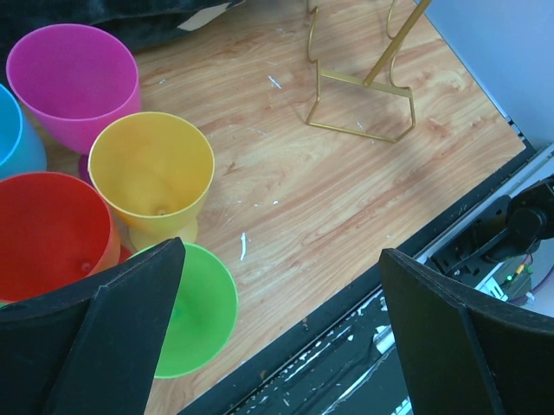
the yellow bowl seen at 151,160 lateral side relative to the gripper = left
gap fingertips the red cup seen at 61,235 (inches) = 9
the yellow bowl seen at 151,160 approach depth from the jaw tips (inches) = 6
